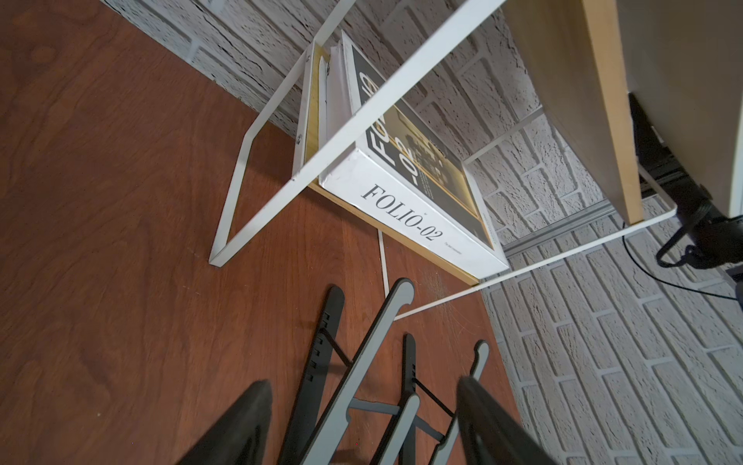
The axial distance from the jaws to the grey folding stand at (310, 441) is 67 mm.
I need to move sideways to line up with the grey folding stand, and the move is 49 mm left.
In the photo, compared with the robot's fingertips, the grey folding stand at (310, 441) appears lower.
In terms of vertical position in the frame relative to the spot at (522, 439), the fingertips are further up.
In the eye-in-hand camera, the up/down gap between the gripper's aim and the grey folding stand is 165 mm down.
